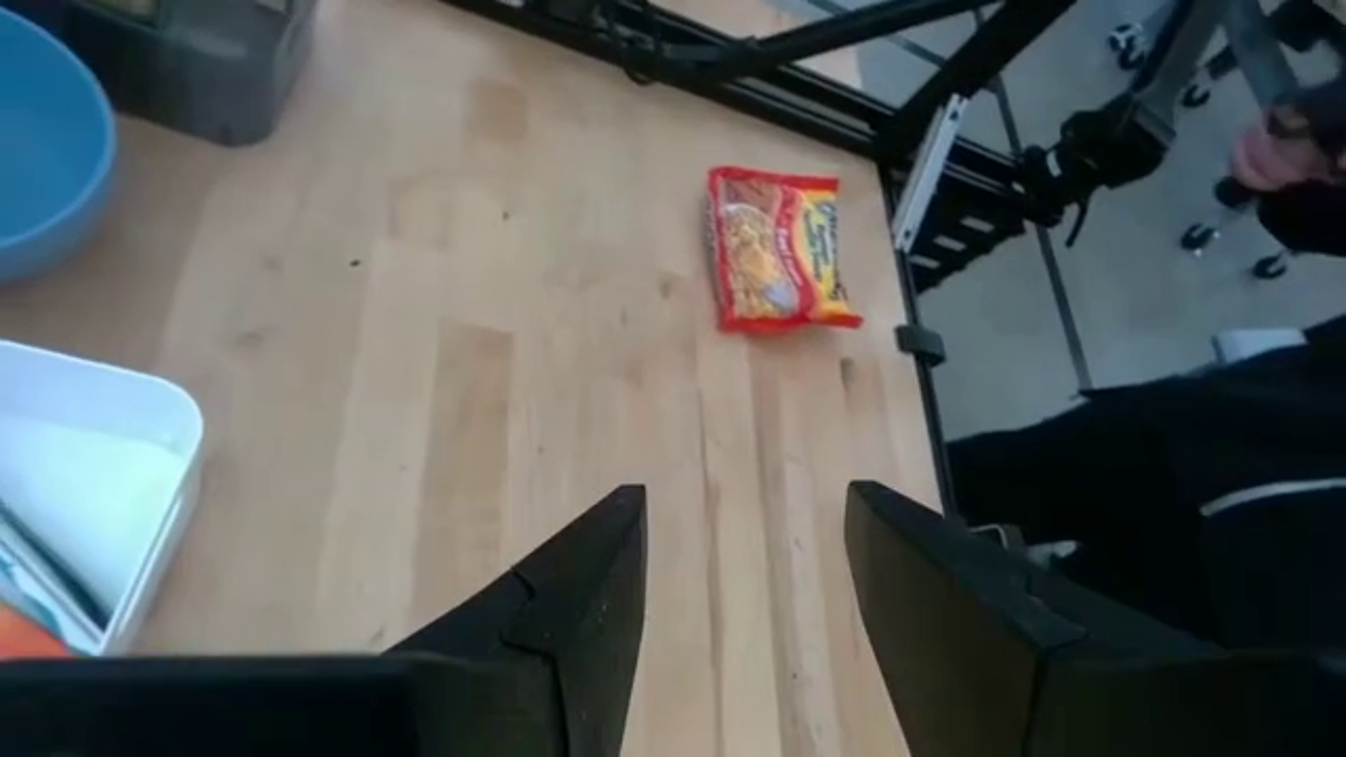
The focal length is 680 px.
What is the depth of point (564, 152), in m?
0.54
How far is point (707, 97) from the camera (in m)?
0.64
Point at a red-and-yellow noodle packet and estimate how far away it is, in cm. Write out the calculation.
Pixel: (772, 209)
Opposite edges: (712, 251), (836, 244)
Size in pixels = sqrt((836 - 712)**2 + (251 - 244)**2) = 124 px
Real size ~ 10.7 cm
Distance from the camera = focal length * real size / size in pixels = 680 * 10.7 / 124 = 58.7 cm
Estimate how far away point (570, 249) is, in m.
0.51
